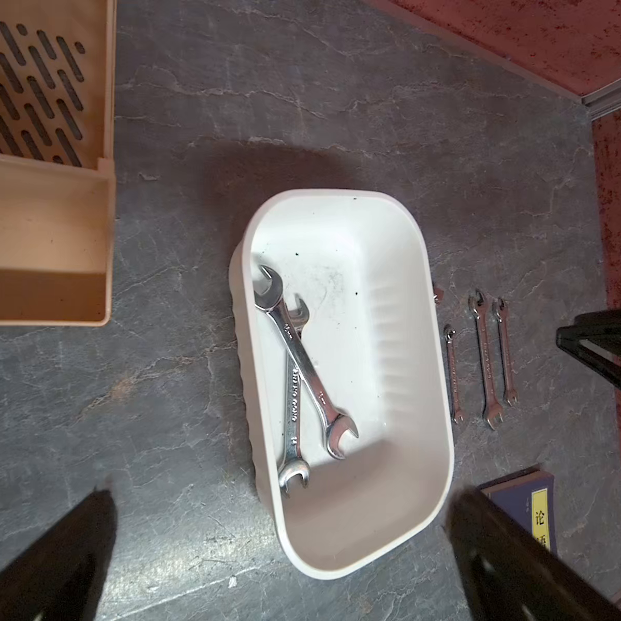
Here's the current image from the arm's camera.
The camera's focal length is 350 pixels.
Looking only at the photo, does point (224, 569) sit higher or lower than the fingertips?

lower

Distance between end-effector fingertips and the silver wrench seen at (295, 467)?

203 millimeters

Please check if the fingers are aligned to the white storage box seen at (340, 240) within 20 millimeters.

no

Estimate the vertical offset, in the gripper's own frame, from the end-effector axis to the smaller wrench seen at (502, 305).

107 millimeters down

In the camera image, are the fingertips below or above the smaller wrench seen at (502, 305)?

below

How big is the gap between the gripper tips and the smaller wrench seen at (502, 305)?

444 millimeters

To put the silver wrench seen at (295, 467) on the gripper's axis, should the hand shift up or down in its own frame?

down

